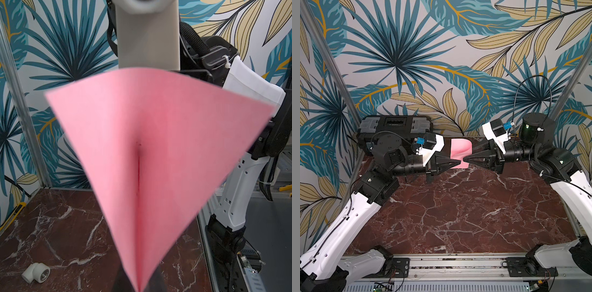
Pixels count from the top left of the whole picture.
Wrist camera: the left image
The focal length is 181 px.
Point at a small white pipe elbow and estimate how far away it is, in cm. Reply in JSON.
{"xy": [36, 273], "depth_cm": 50.8}
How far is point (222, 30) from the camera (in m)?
0.58
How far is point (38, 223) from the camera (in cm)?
69.5
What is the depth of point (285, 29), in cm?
56.8
